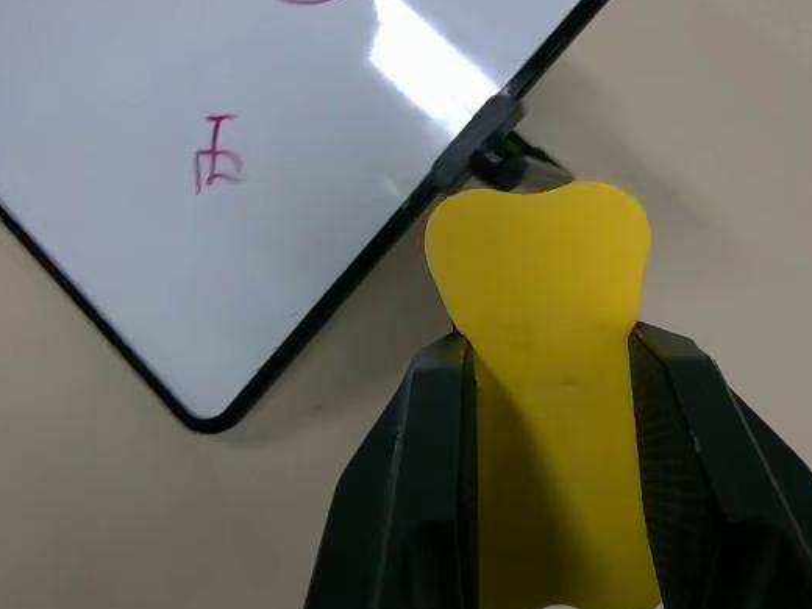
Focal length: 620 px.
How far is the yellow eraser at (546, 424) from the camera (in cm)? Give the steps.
True size ≈ 6.2 cm
Edges: (535, 193), (555, 604)
Size in the image = sqrt((555 - 535)^2 + (604 - 193)^2) = 411 px
Depth = focal length * true size / size in the image = 620 * 6.2 / 411 = 9.4 cm
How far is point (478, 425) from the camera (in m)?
0.093
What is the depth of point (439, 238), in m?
0.096
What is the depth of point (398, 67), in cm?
18.6
